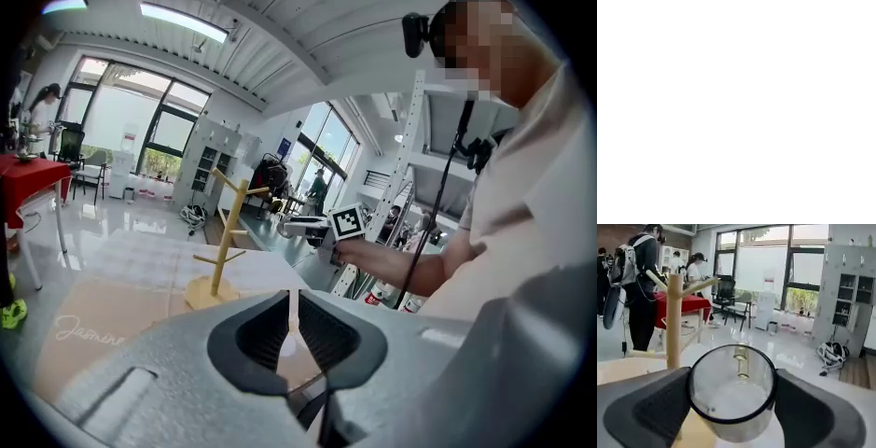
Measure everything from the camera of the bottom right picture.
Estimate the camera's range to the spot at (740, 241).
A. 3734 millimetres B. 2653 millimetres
A
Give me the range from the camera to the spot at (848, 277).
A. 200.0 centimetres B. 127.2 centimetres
A
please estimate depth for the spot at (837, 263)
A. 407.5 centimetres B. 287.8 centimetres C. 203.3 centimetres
C
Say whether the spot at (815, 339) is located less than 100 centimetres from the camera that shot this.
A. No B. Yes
A
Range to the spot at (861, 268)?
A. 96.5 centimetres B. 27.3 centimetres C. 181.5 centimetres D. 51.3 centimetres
C
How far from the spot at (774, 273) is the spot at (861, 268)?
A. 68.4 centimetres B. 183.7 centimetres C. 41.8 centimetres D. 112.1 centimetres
B
